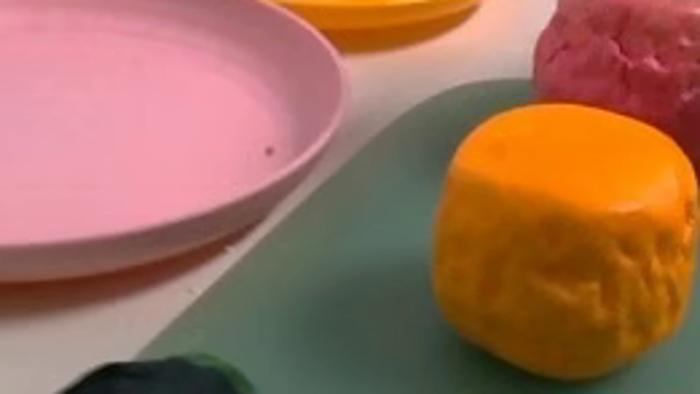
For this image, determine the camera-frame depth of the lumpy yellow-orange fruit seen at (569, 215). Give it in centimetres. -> Somewhere near 24.0 centimetres.
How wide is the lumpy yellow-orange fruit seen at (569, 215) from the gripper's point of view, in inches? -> Best guess: 2.5 inches.
